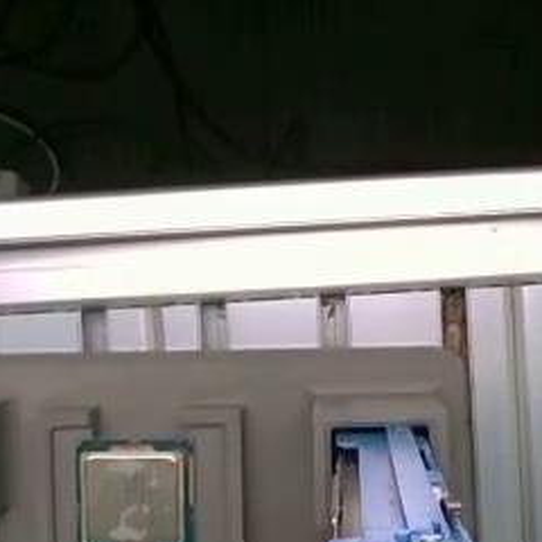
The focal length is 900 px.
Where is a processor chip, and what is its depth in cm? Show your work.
Location: (134, 502)
Edges: (77, 497), (188, 497)
Span in the image = 188 - 77 = 111 px
Real span ~ 3.5 cm
Depth = focal length * real span / span in the image = 900 * 3.5 / 111 = 28.4 cm
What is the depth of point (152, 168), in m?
1.138
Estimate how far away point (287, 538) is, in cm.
29.1
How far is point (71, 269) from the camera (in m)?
0.298
